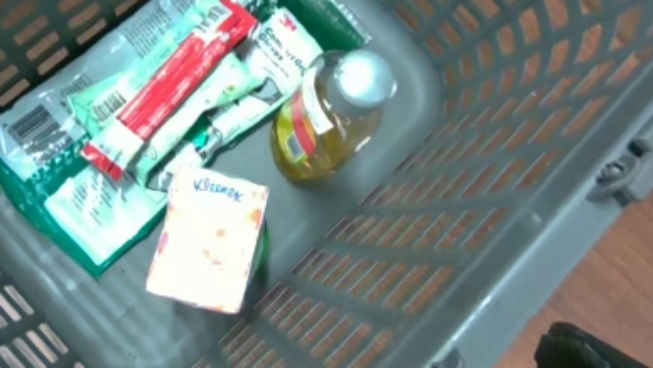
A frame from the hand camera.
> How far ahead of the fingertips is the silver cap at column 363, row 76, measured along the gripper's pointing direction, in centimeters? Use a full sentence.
The forward distance from the fingertips along the approach axis to the silver cap at column 363, row 76 is 19 cm.
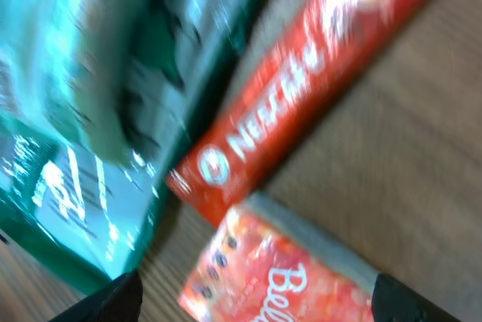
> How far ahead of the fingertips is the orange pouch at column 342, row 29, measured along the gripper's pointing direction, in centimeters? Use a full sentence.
The forward distance from the fingertips along the approach axis to the orange pouch at column 342, row 29 is 4 cm.
